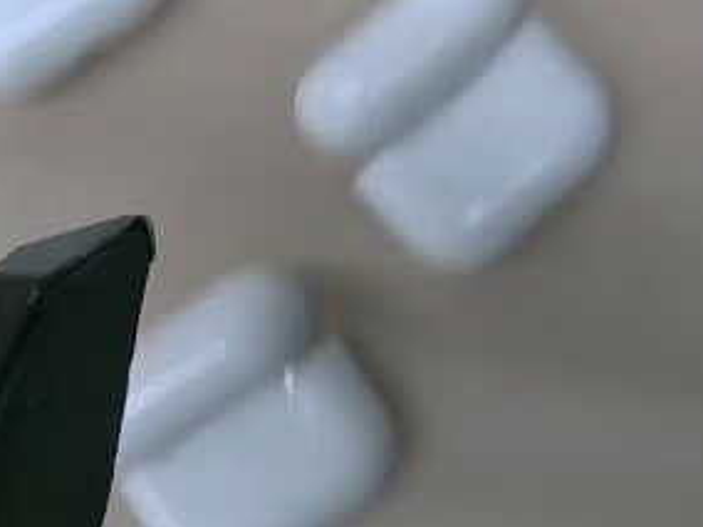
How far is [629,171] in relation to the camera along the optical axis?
0.177 metres

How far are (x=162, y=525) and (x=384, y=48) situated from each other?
3.40 inches

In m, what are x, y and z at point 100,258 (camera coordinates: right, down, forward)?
(-0.022, -0.001, 0.088)

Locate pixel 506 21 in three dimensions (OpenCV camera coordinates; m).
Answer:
(0.026, -0.041, 0.162)

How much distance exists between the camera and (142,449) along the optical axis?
16.0 cm

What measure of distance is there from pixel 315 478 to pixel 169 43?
84 millimetres

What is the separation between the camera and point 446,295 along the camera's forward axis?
179 mm

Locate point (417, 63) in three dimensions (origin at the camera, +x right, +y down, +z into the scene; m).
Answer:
(0.011, -0.033, 0.157)

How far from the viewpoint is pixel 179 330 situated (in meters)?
0.160

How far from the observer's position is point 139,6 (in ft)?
0.575

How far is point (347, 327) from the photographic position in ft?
0.589

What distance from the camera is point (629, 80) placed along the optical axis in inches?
7.06

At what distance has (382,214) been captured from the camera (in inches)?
6.77

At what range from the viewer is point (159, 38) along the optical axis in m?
0.182
